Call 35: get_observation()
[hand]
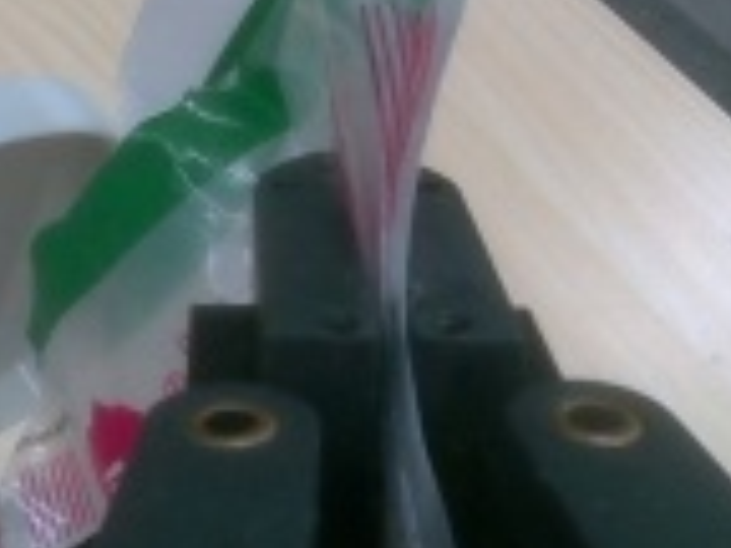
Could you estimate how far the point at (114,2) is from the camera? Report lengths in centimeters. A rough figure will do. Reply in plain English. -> 40 centimetres, roughly.
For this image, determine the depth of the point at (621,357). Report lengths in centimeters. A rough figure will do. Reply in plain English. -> Its depth is about 39 centimetres.
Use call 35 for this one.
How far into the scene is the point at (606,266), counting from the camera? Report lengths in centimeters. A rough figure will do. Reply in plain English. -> It's about 41 centimetres away.
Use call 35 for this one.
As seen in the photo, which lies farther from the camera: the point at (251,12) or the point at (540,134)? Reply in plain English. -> That's the point at (540,134).
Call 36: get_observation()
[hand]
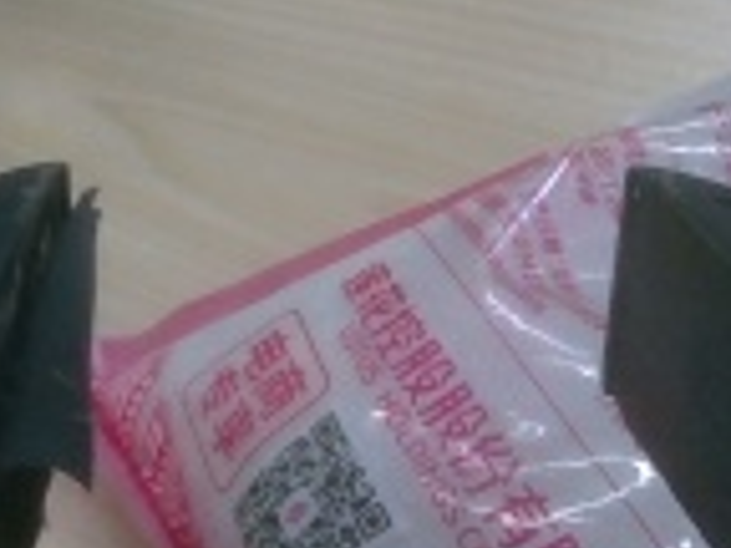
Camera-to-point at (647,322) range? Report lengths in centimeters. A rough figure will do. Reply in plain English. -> The depth is 10 centimetres.
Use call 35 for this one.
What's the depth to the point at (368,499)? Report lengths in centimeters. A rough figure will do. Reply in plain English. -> Its depth is about 8 centimetres.
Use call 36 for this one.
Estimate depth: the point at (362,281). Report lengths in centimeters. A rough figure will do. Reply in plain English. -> Depth: 17 centimetres.
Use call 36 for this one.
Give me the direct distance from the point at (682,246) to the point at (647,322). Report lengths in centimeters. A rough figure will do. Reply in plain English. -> Around 1 centimetre, point to point.
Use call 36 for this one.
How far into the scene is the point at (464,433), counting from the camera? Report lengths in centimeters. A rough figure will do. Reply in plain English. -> The depth is 14 centimetres.
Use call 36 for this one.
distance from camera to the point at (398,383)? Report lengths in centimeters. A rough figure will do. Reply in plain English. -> 15 centimetres or so.
